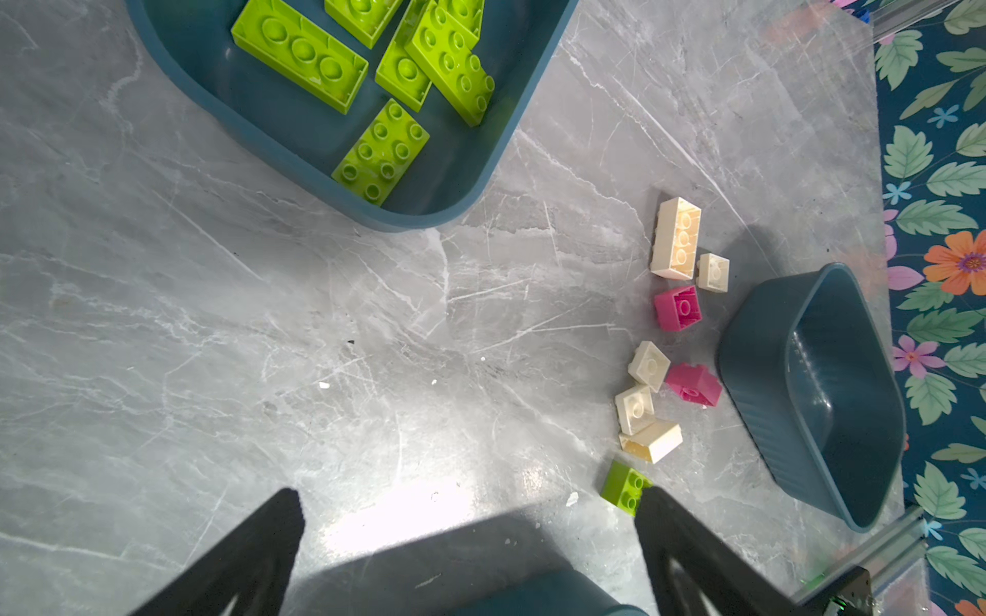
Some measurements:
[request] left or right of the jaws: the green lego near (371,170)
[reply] It's left for the green lego near (371,170).
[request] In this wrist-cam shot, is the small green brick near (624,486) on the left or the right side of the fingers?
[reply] Confirmed: right.
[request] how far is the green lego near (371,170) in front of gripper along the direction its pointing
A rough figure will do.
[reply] About 0.16 metres, forward only.
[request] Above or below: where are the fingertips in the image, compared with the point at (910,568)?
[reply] In the image, the fingertips are above the point at (910,568).
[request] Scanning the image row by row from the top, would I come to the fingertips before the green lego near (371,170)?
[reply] No.
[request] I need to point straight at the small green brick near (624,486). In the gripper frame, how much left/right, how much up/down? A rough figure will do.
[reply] Move 0.12 metres right and 0.16 metres down.
